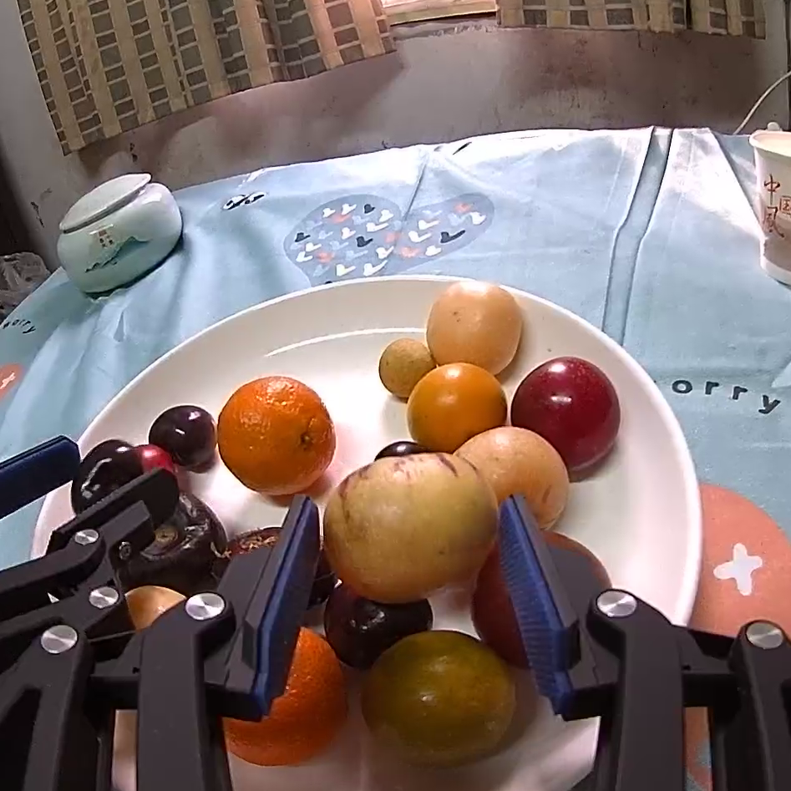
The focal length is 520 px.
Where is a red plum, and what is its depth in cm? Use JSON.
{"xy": [566, 409], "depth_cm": 17.2}
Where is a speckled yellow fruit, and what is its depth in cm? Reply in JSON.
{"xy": [412, 530], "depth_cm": 11.3}
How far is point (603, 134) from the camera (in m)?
0.438
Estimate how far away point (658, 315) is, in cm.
24.8
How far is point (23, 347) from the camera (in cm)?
39.2
